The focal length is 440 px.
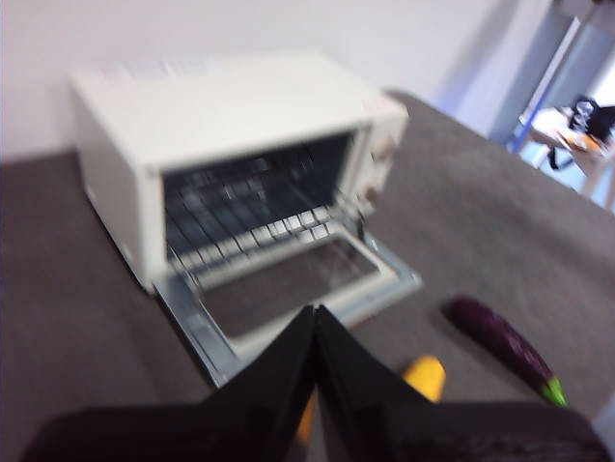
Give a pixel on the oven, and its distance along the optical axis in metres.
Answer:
(240, 144), 0.439 metres

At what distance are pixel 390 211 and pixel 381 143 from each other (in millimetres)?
190

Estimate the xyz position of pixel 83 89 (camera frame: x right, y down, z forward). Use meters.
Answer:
(-0.237, -0.150, 0.471)

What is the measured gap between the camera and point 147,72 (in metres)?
0.53

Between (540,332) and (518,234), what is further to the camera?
(518,234)

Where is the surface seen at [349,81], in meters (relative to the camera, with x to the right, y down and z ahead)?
(0.059, -0.208, 0.612)

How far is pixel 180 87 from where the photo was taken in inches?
20.08

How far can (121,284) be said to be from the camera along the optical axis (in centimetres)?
54.4

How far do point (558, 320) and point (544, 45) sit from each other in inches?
53.83

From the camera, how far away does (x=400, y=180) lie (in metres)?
0.83

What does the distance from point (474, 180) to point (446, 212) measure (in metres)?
0.15

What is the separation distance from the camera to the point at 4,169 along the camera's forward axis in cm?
67.1

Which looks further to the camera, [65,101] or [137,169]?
[65,101]

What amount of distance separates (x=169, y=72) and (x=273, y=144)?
0.600 ft

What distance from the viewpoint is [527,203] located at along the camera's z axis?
0.84m

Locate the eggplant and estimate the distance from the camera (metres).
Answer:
(506,346), 0.535 metres

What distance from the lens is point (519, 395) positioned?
519 millimetres

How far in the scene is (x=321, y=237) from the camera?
0.63 meters

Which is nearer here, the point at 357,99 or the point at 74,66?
the point at 357,99
